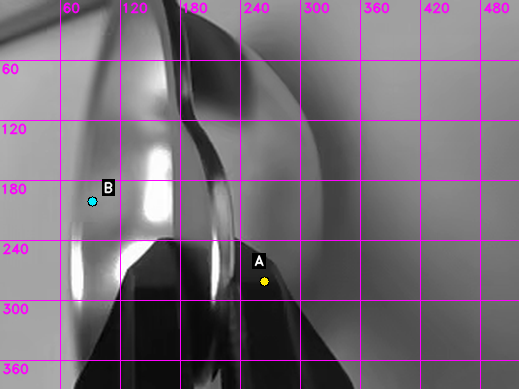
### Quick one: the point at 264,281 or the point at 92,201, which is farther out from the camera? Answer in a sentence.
That's the point at 92,201.

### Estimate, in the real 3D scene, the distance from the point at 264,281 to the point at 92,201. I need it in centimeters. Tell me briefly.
Somewhere around 13.4 cm.

